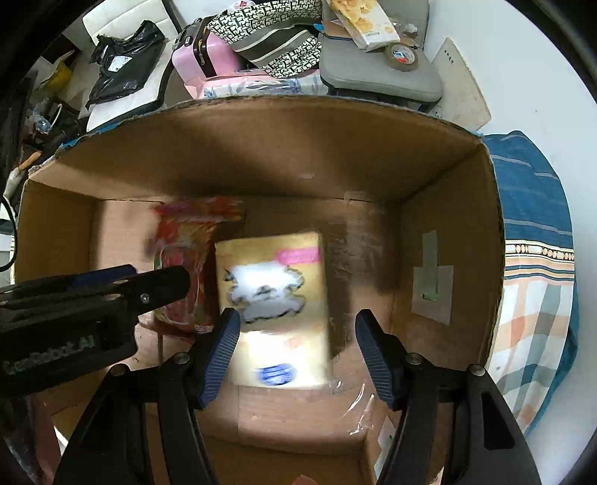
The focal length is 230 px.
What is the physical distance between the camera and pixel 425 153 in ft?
0.274

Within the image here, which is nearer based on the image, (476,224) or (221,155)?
(476,224)

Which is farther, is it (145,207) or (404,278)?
(145,207)

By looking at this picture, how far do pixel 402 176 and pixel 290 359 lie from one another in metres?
0.115

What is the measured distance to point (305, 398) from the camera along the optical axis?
0.516 feet

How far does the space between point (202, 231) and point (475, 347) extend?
6.28 inches

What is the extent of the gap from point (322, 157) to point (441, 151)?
5.6 cm

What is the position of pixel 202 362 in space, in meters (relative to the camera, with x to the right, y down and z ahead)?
(-0.033, 0.039, 0.070)

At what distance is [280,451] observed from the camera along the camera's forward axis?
0.506 ft

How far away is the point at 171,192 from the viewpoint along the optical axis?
0.162 meters

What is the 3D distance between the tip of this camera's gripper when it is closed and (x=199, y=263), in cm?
7.1

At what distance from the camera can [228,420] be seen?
0.528ft

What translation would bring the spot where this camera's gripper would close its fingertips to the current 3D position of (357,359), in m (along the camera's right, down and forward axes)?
(0.044, 0.043, 0.028)

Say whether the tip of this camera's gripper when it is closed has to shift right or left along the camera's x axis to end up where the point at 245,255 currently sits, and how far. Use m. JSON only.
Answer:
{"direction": "left", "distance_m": 0.028}

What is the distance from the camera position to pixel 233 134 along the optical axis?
86 millimetres

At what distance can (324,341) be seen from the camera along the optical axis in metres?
0.115

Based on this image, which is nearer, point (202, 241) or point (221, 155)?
point (221, 155)

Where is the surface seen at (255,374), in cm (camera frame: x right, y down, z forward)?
(-2.3, 6.8, 11.6)

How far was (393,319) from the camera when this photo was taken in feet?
0.497

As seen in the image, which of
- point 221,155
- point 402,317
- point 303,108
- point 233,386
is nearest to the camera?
point 303,108

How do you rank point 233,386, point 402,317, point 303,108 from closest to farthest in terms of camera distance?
point 303,108
point 402,317
point 233,386

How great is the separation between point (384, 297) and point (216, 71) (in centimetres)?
83.7

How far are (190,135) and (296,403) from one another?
0.193 m

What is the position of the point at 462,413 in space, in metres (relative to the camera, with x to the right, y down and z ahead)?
(0.053, 0.052, 0.046)

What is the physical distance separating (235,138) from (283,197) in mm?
77

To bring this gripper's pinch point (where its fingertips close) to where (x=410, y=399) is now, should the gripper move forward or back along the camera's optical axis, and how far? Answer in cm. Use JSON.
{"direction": "back", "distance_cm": 7.8}

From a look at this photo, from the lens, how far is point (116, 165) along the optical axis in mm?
105
